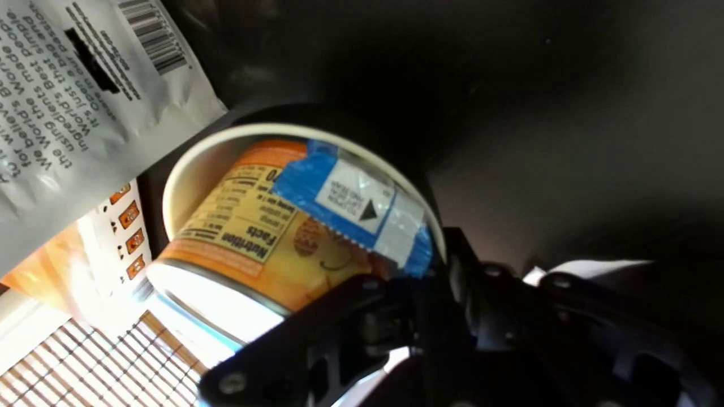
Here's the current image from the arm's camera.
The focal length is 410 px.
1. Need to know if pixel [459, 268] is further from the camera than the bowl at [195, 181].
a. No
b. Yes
a.
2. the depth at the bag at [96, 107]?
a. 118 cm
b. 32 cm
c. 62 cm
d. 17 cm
d.
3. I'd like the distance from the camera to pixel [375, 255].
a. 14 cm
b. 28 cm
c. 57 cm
a.
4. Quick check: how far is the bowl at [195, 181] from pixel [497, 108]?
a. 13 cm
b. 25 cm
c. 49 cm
a.
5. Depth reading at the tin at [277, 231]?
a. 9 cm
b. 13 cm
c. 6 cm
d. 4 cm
b.
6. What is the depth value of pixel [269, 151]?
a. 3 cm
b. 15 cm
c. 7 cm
b.
